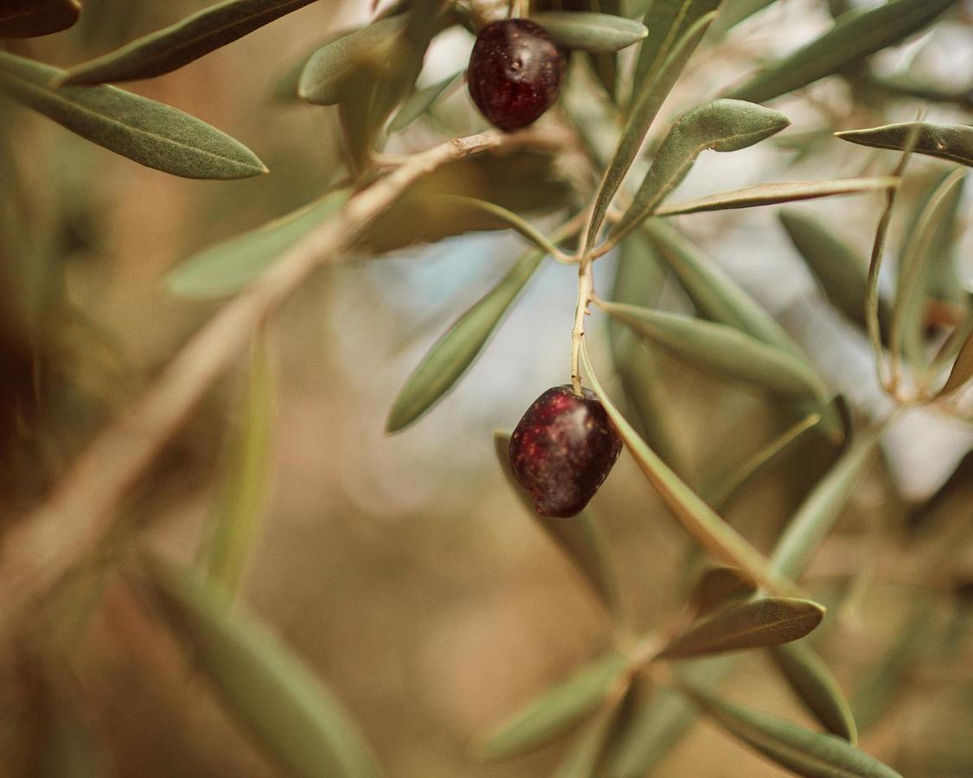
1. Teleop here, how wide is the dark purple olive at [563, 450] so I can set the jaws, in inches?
0.6 in
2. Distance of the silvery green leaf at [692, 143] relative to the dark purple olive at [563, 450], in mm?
46 mm
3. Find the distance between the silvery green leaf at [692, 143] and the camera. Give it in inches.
5.4 in
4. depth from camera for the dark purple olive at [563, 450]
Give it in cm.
13.5 cm
